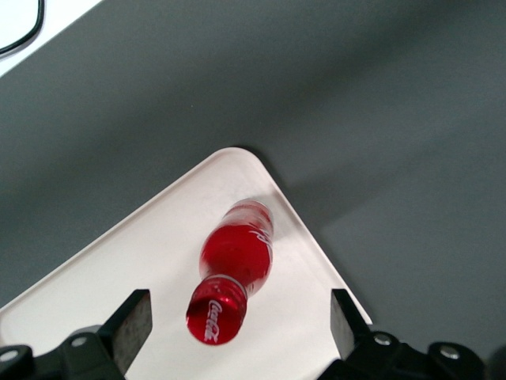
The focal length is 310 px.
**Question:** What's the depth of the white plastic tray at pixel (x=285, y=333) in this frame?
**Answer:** around 329 mm

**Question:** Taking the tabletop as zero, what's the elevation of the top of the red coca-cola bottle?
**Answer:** around 179 mm

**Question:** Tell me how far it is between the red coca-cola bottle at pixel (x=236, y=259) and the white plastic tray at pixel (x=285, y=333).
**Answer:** around 191 mm

